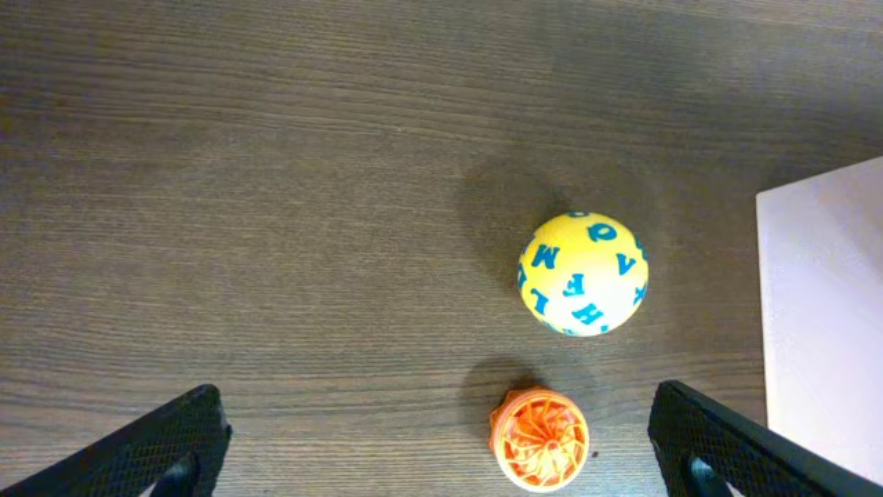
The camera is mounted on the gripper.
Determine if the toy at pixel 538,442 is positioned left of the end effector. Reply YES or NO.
NO
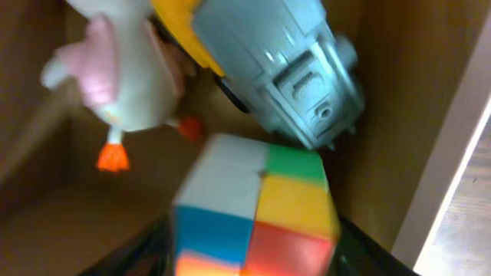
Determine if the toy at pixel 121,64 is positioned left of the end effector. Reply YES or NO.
YES
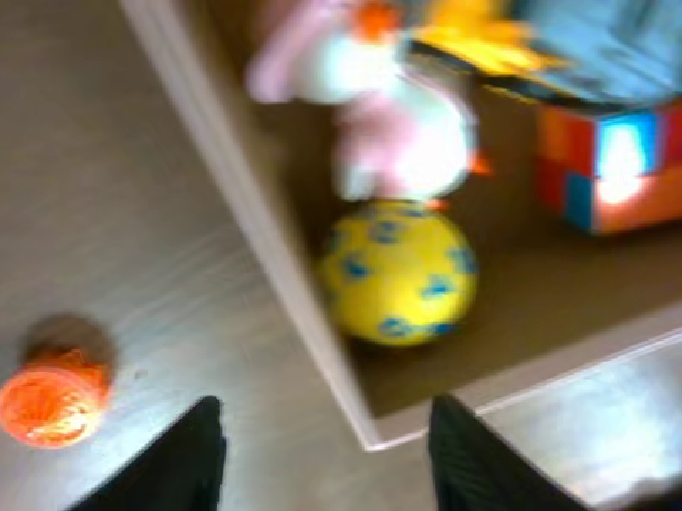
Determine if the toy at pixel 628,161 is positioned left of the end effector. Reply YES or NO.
NO
